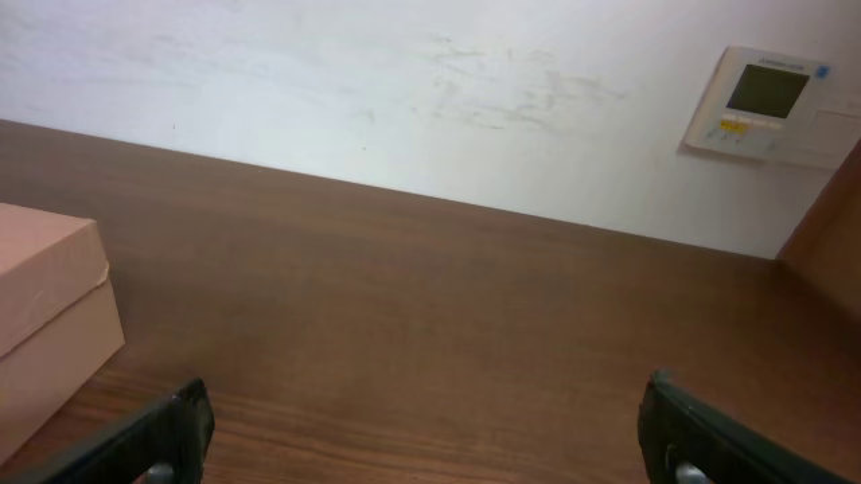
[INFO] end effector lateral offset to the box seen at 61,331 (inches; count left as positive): +8.1
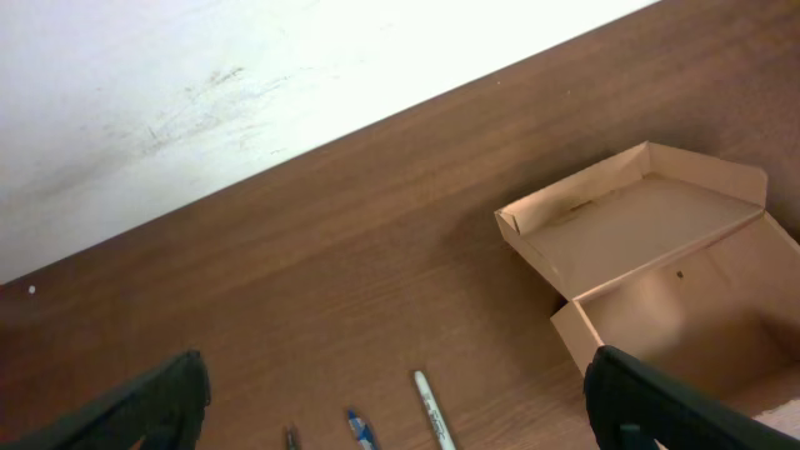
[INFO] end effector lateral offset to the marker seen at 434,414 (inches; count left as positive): -1.4
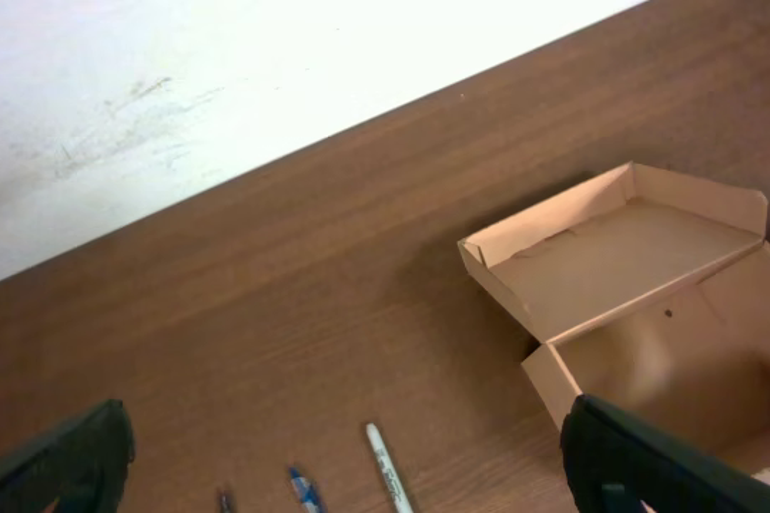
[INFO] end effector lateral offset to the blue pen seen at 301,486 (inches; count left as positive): +1.9
